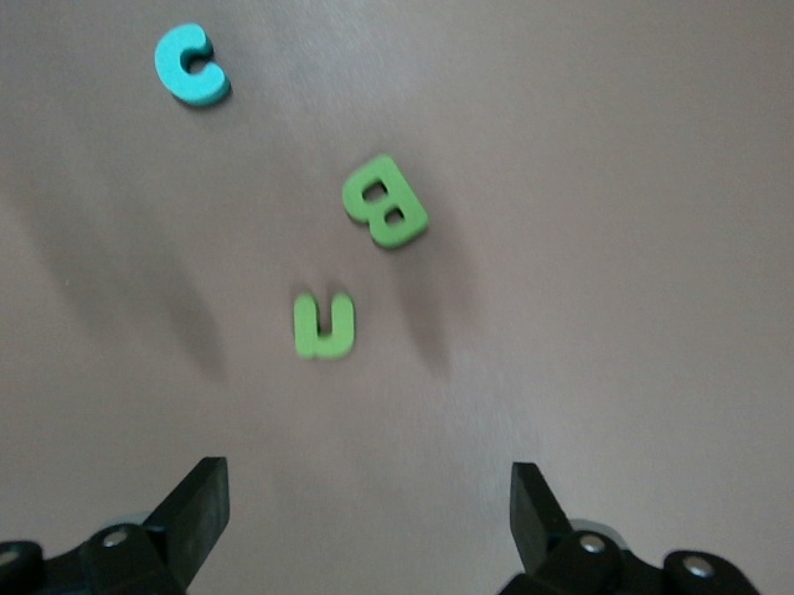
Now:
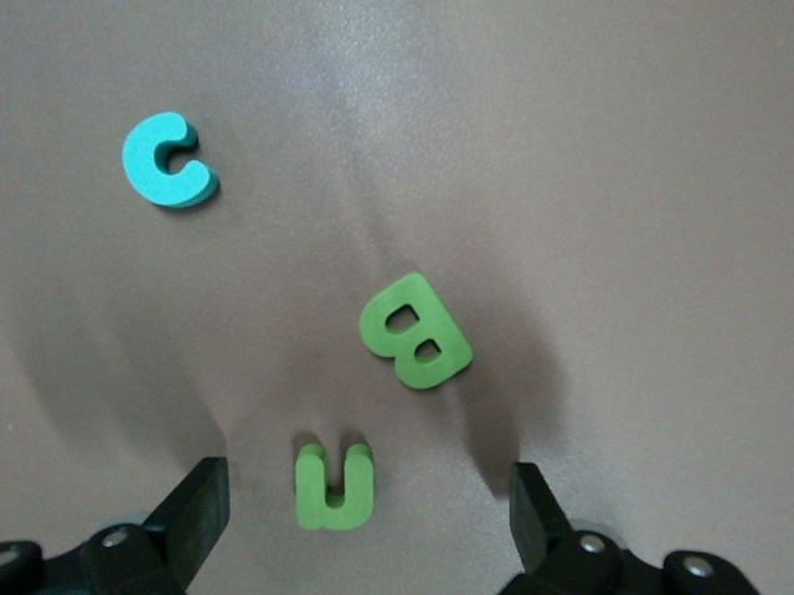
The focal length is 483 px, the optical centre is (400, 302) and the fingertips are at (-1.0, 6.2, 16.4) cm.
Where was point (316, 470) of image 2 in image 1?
[309, 311]
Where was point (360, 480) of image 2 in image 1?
[343, 319]
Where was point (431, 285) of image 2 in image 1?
[397, 165]
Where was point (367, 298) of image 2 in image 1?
[347, 176]
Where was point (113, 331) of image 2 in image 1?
[147, 204]
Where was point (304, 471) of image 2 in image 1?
[300, 310]
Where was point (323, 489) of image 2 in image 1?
[315, 325]
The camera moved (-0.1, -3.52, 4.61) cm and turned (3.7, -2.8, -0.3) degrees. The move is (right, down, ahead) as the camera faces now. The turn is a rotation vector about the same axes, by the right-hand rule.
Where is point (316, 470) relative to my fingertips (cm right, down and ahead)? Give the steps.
Match in image 1: (309, 311)
Lens distortion: small
Corrected for the turn = (309, 311) rotated by (-3.7, 2.8, 0.3) degrees = (333, 342)
Parallax in y = 342 - 470 = -128 px
Pixels from centre = 342 - 302 = 40 px
Depth = (focal length · move down - pixels from centre · move ahead) / parallax = (483 · (-3.52) - 40 · 4.61) / (-128) = (-1700.16 - 184.4) / (-128) = -1884.56 / (-128) = 14.7 cm
Right of the camera = (x - centre x) · depth / focal length = (316 - 400) · 14.7 / 483 = -2.6 cm
Down from the camera = (y - centre y) · depth / focal length = (470 - 302) · 14.7 / 483 = 5.1 cm
From the fingertips = (right, down, depth) - fingertips = (-2.6, 5.1, 14.7) - (-1.0, 6.2, 16.4) = (-1.6, -1.1, -1.7) cm
Between the fingers? maybe
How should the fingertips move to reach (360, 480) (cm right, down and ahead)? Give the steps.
Match in image 1: (343, 319)
Lens distortion: small
Corrected for the turn = (343, 319) rotated by (-3.7, 2.8, 0.3) degrees = (366, 350)
Parallax in y = 350 - 480 = -130 px
Pixels from centre = 350 - 302 = 48 px
Depth = (focal length · move down - pixels from centre · move ahead) / parallax = (483 · (-3.52) - 48 · 4.61) / (-130) = (-1700.16 - 221.28) / (-130) = -1921.44 / (-130) = 14.8 cm
Right of the camera = (x - centre x) · depth / focal length = (360 - 400) · 14.8 / 483 = -1.2 cm
Down from the camera = (y - centre y) · depth / focal length = (480 - 302) · 14.8 / 483 = 5.5 cm
From the fingertips = (right, down, depth) - fingertips = (-1.2, 5.5, 14.8) - (-1.0, 6.2, 16.4) = (-0.2, -0.7, -1.6) cm
Between the fingers? yes
